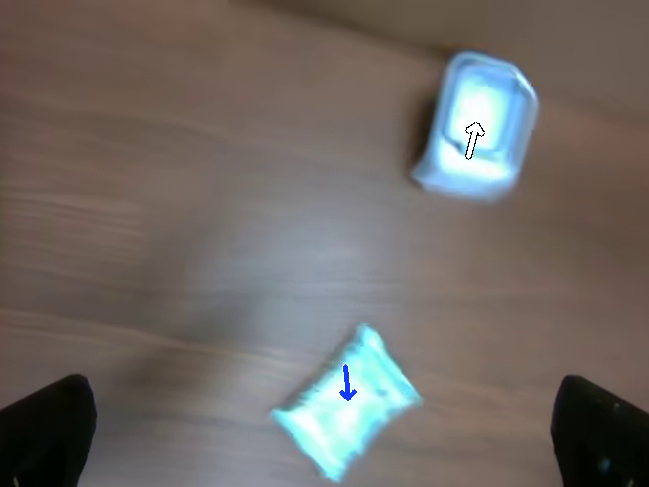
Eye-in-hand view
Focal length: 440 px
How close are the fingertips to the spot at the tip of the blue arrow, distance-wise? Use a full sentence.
Right now, the spot at the tip of the blue arrow is 14.2 in from the gripper tips.
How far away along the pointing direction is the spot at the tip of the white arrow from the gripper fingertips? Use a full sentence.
Depth-wise, along the approach, the spot at the tip of the white arrow lies in front of the fingers by 15.3 in.
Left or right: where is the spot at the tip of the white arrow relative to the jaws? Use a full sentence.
Measured against the claw, the spot at the tip of the white arrow lies right.
